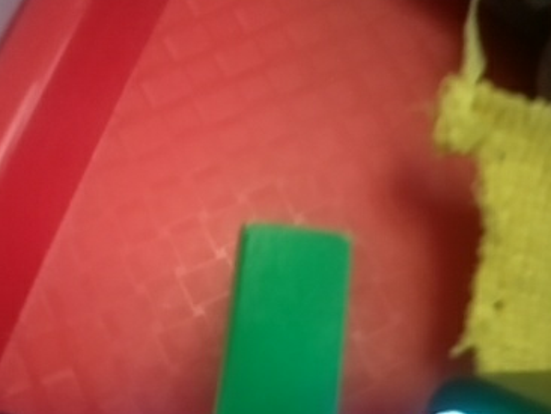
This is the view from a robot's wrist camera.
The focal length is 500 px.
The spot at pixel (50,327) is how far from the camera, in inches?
About 3.4 in

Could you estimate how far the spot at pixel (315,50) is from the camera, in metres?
About 0.105 m

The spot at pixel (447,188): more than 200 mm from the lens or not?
No

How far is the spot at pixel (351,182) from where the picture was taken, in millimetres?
About 98 mm

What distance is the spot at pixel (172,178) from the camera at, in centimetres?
About 9.6 cm

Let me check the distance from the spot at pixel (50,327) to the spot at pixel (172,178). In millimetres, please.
About 36 mm

